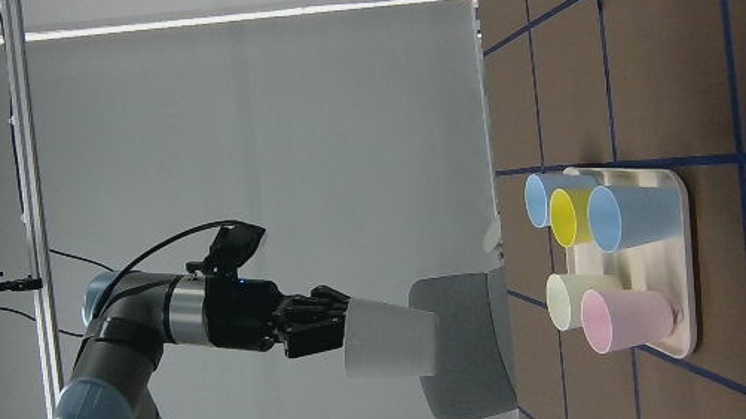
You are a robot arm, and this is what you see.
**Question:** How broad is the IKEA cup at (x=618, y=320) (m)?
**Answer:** around 0.07 m

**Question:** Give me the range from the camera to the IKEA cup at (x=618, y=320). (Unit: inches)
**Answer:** around 32 in

